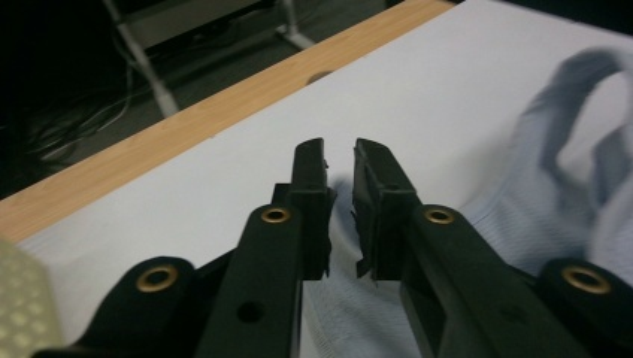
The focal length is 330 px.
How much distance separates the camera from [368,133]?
30.2 centimetres

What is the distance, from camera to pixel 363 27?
18.75 inches

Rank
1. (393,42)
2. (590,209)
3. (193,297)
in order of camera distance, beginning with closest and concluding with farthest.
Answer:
(193,297) → (590,209) → (393,42)

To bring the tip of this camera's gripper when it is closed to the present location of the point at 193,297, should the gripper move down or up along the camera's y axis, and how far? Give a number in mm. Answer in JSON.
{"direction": "down", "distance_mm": 21}

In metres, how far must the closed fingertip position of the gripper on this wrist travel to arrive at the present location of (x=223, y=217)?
0.174

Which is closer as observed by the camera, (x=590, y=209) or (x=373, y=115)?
(x=590, y=209)

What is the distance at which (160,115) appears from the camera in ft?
5.019

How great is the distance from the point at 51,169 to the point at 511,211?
1.713 meters

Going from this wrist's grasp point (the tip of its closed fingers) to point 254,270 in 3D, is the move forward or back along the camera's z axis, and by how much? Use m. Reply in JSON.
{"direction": "back", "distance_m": 0.052}

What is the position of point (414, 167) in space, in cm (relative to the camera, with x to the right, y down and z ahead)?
(8.1, -1.0, 26.9)

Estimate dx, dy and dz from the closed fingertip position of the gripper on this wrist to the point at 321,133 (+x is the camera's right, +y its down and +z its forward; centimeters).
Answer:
(-0.5, -4.6, 19.8)

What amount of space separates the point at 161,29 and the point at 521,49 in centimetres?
154.5

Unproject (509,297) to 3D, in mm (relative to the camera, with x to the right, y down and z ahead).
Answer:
(32, 20, 54)

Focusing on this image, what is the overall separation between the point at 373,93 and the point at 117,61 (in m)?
1.549

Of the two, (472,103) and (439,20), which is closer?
(472,103)

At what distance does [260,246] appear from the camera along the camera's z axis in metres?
0.066

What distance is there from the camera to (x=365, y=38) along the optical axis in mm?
454

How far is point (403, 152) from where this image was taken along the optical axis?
0.281m

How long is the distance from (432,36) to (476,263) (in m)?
0.404

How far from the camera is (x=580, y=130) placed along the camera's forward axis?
0.890 feet

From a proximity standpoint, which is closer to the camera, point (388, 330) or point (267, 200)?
point (388, 330)

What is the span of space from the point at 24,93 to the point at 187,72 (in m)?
0.704

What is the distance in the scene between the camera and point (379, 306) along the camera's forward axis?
7.47 inches

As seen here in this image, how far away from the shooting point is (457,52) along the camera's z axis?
0.368 meters

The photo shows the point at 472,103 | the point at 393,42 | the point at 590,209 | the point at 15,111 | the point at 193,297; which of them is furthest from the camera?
the point at 15,111

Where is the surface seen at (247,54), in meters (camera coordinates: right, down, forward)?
(-0.389, -0.699, 1.807)
